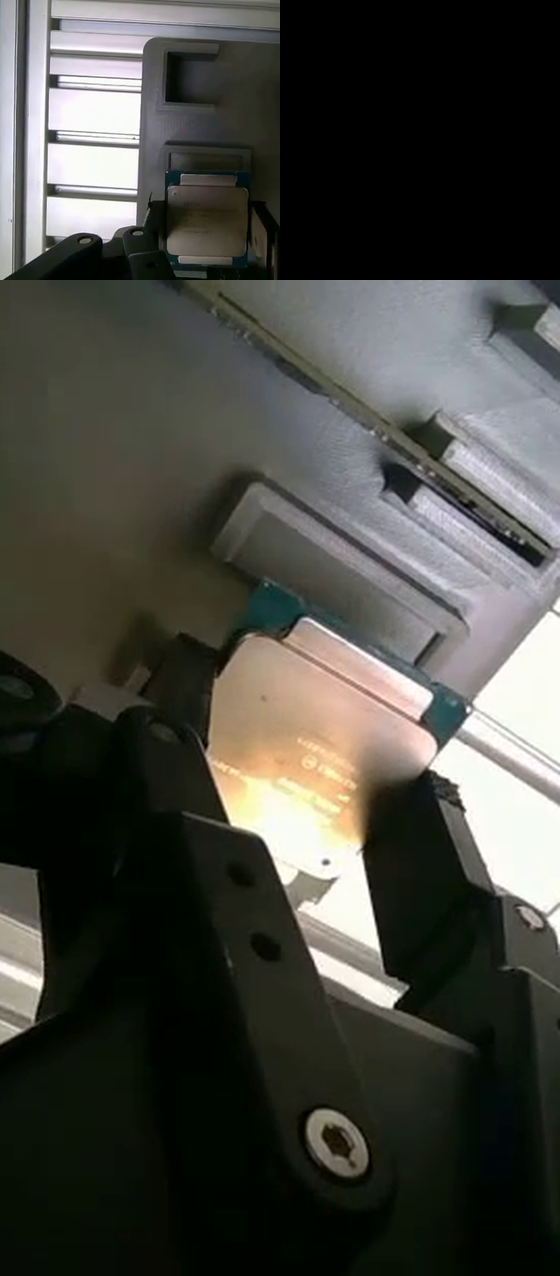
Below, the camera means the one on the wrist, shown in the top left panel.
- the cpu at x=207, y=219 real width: 43mm
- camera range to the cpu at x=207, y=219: 156mm
